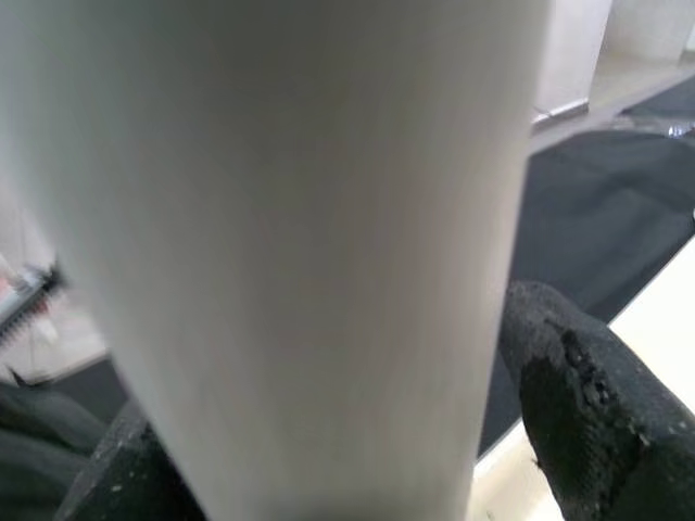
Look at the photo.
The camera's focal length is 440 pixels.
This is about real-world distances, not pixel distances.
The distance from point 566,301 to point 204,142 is 6.6 cm.
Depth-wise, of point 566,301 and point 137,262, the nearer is point 137,262.
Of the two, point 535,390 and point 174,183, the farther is point 535,390.
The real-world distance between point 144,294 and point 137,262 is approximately 0.4 cm.
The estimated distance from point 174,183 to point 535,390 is 6.2 cm.
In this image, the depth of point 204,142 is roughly 4.6 cm.
